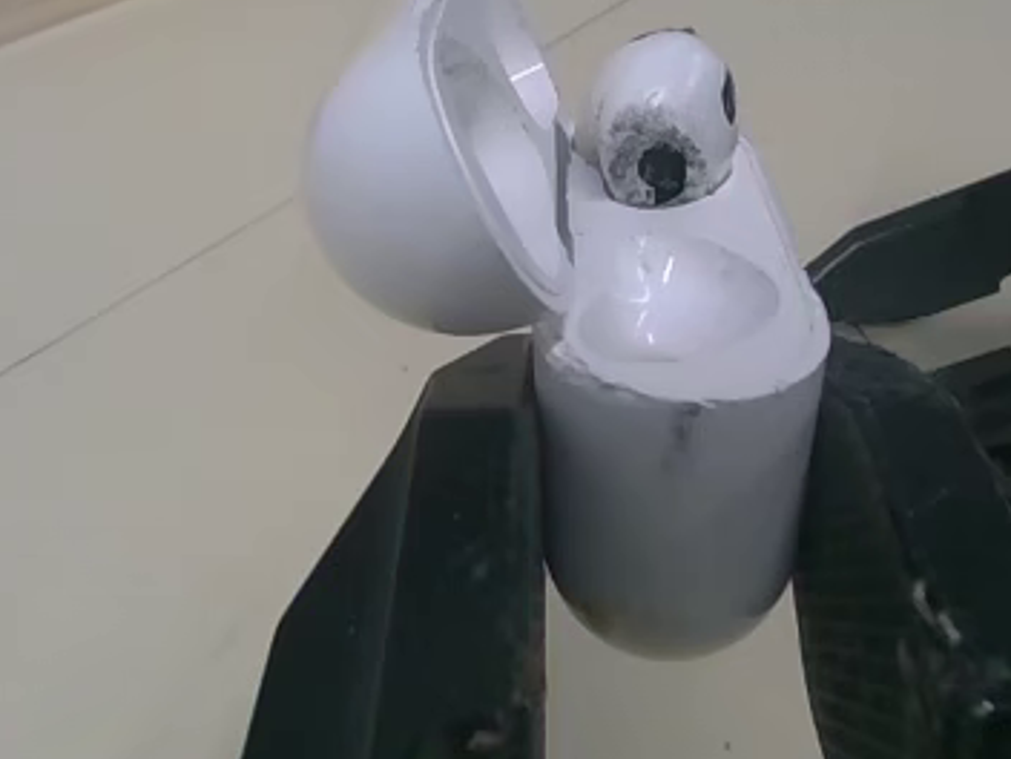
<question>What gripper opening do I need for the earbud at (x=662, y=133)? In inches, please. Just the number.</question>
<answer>0.4</answer>
